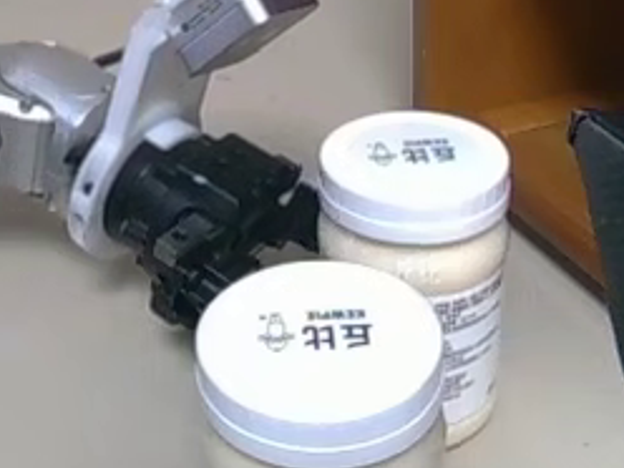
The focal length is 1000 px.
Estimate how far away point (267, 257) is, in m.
0.396
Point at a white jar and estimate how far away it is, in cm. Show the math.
Location: (315, 353)
Endpoints: (211, 425), (442, 420)
Apparent size = sqrt((442 - 211)**2 + (425 - 420)**2) = 231 px
Physical size ~ 5.3 cm
Distance = focal length * physical size / apparent size = 1000 * 5.3 / 231 = 22.9 cm
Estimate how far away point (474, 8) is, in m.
0.449
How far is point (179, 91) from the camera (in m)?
0.343
